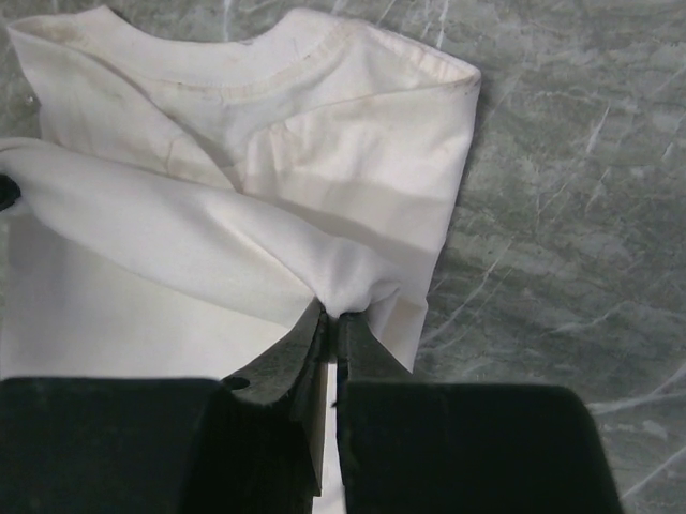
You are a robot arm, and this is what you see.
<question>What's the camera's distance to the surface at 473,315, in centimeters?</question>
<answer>18.2 cm</answer>
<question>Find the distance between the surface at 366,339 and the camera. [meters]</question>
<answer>0.102 m</answer>
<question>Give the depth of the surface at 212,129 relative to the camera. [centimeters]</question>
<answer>21.1 cm</answer>
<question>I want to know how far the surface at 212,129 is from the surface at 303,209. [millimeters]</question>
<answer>67 mm</answer>
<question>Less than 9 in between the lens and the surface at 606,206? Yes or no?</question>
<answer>yes</answer>
